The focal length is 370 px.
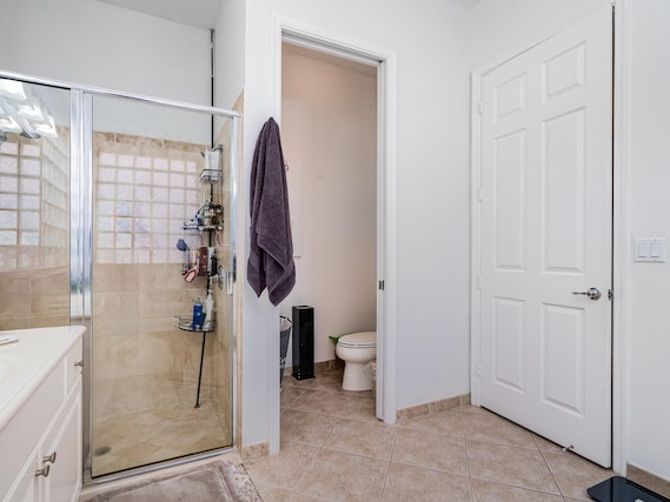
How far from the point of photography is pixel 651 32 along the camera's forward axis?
1.73 meters

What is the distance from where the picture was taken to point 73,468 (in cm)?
138

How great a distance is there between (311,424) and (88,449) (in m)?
1.18

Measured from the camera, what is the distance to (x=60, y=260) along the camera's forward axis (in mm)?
1689

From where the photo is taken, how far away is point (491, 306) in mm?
2527

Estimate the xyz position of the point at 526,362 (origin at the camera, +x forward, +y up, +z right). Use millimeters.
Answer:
(2281, -673, 1152)

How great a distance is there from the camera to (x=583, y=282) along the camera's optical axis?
2.00 metres

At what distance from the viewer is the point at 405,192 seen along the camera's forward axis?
2.40 m

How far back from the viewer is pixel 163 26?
106 inches

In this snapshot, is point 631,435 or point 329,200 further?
point 329,200

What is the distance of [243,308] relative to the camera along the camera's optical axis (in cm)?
193

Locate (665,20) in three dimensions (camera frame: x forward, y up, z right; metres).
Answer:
(1.68, 1.01, 1.45)

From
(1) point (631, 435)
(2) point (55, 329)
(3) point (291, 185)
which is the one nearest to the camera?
(2) point (55, 329)

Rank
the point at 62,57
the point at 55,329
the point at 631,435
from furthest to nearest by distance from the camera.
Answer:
the point at 62,57, the point at 631,435, the point at 55,329

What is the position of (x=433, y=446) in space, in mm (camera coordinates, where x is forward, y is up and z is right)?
(2077, -1081, 544)

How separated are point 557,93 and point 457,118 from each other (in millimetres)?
634

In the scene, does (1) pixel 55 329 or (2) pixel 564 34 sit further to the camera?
(2) pixel 564 34

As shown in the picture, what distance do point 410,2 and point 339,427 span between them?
274 cm

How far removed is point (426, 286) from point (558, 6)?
1.75 m

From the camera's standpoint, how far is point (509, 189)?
94.2 inches

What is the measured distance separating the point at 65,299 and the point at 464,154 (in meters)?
2.53

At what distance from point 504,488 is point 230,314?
1573mm
